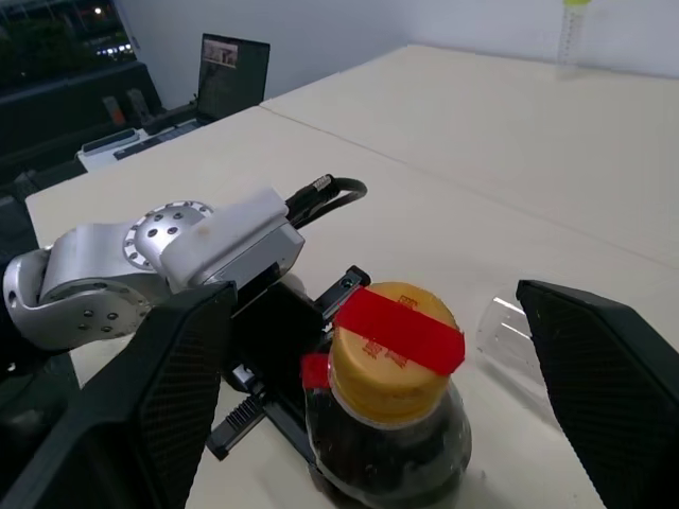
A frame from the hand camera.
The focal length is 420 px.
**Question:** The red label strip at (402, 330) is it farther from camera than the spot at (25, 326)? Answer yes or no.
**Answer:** No.

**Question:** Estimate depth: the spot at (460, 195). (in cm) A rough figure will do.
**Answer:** About 44 cm.

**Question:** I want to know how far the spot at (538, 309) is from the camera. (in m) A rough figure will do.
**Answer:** About 0.09 m.

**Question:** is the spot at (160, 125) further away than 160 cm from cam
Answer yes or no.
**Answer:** No.

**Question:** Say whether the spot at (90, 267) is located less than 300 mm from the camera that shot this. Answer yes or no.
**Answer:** Yes.

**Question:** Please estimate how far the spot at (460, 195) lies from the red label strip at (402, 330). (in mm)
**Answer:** About 371 mm.

